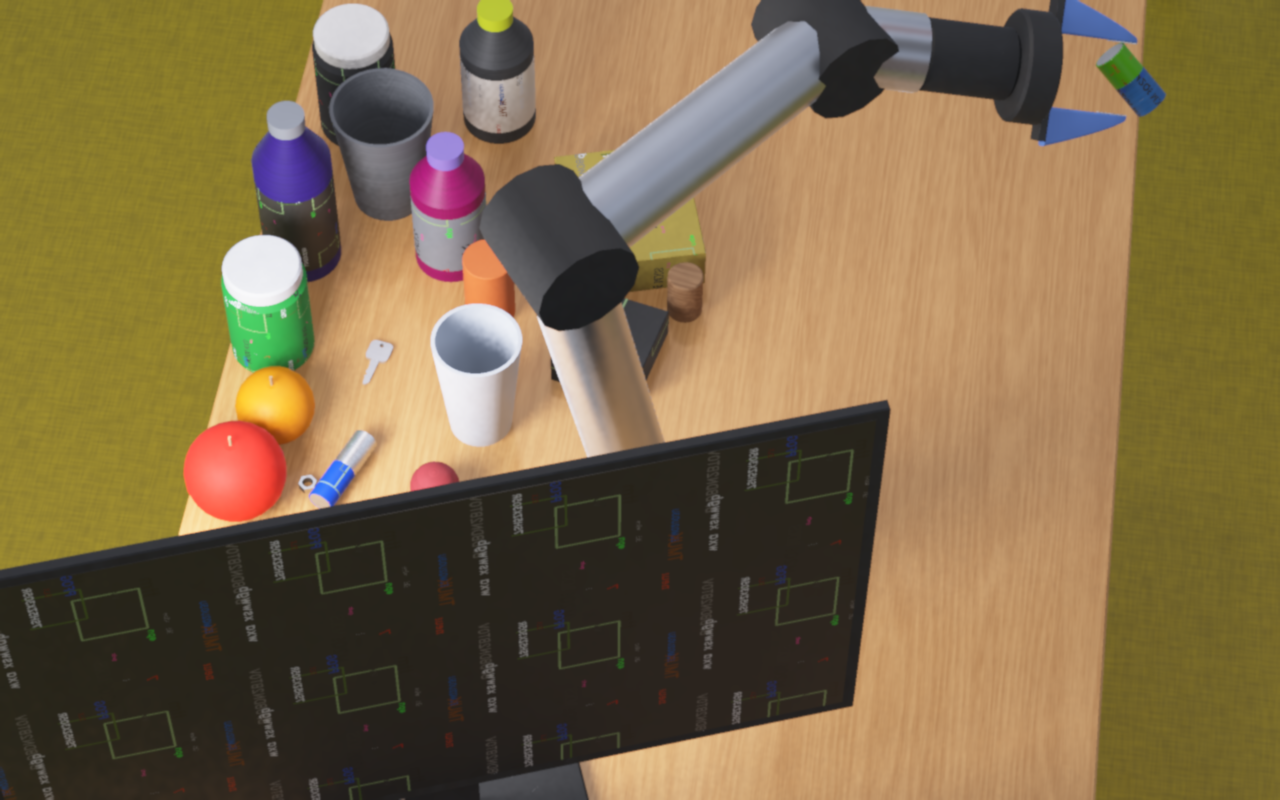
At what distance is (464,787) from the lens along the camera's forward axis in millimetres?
2256

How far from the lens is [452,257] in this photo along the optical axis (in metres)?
2.591

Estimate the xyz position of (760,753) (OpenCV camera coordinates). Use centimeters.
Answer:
(9.1, 26.8, 236.1)

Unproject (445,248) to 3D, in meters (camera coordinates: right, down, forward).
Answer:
(-0.161, -0.125, 2.581)

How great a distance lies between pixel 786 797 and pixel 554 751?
212mm

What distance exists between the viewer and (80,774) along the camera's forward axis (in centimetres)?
209.5

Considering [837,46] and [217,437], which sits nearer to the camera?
[837,46]

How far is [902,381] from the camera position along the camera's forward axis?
256.2 centimetres

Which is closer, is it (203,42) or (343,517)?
(343,517)

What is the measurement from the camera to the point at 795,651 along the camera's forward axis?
7.181 feet

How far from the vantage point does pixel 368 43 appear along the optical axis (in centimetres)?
261.0

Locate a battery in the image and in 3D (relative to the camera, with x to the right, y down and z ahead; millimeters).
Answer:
[343,469], at (-236, 55, 2483)

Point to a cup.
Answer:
(478, 370)

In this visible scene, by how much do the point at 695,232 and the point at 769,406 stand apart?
164mm

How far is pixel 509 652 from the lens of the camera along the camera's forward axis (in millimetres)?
2098

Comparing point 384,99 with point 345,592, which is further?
point 384,99

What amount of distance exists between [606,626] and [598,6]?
0.863 meters

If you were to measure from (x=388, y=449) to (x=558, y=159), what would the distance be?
304 mm

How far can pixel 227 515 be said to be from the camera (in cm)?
244.0
